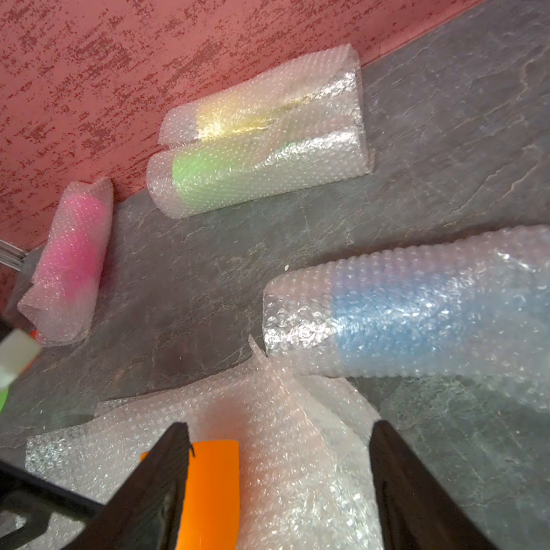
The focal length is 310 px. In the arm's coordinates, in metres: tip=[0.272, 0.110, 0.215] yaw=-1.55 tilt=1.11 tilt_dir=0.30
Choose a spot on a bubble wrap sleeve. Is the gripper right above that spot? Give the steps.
Bubble wrap sleeve: at (462, 319)
Going straight down, the gripper lands at: (400, 467)
Offset right in the picture: about 0.067 m
Offset up in the picture: about 0.077 m
Picture right, in the arm's axes = (cos(yaw), sin(yaw)) = (cos(-1.55), sin(-1.55)) = (0.021, -1.000)
Picture up, in the arm's axes = (-sin(yaw), cos(yaw)) = (1.000, 0.021)
Move = offset right * picture right + offset up * picture up = 0.067 * (0.021, -1.000) + 0.077 * (1.000, 0.021) = (0.078, -0.065) m
New position = tip + move = (0.272, 0.110) + (0.078, -0.065) = (0.350, 0.045) m
Length of the move = sqrt(0.078^2 + (-0.065)^2) = 0.102 m
Lined up (within 0.02 m)? 0.102 >= 0.02, so no
